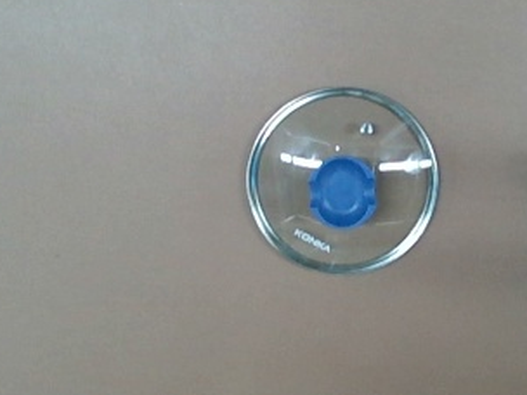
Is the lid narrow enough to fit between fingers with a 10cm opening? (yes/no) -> no
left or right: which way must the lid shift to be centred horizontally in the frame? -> left
